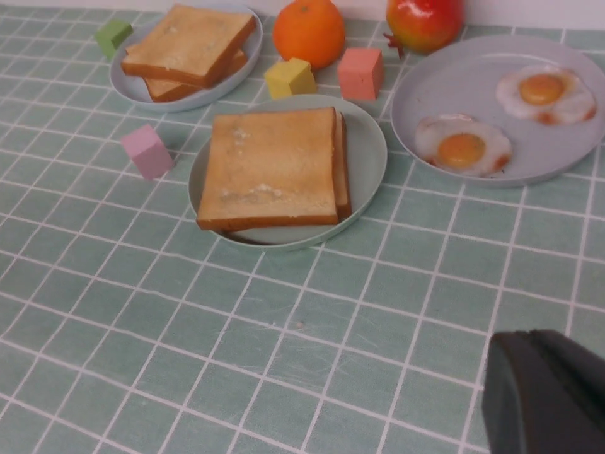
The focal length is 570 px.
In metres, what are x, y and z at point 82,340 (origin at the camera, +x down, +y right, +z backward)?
(0.095, -0.184, -0.477)

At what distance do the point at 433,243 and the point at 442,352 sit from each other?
95 millimetres

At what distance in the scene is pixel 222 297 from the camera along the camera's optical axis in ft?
1.55

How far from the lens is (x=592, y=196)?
1.492 ft

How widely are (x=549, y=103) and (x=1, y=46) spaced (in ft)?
2.44

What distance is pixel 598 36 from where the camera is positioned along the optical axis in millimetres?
567

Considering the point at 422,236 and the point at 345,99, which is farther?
the point at 345,99

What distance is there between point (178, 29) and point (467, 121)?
0.35 meters

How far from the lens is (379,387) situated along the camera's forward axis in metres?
0.40

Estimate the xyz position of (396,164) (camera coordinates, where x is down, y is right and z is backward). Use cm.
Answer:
(-5.7, 8.5, -52.2)

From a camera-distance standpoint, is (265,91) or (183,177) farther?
(265,91)

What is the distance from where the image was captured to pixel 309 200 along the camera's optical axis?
46.8cm

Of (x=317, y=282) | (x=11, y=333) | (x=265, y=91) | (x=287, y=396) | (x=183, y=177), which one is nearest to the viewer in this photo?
(x=287, y=396)

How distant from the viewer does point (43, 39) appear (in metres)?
0.81

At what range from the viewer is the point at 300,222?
0.47 meters

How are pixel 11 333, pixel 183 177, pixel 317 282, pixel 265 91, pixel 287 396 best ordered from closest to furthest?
pixel 287 396 < pixel 317 282 < pixel 11 333 < pixel 183 177 < pixel 265 91

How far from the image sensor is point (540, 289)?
41.5 centimetres

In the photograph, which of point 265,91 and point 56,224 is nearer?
point 56,224

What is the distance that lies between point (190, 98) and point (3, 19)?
46.5cm

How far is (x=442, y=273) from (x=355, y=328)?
0.08 meters

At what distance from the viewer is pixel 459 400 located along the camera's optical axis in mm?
379

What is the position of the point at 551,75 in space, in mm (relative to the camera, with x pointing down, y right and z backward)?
(-139, 229, -534)

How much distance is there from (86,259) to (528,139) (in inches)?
16.30
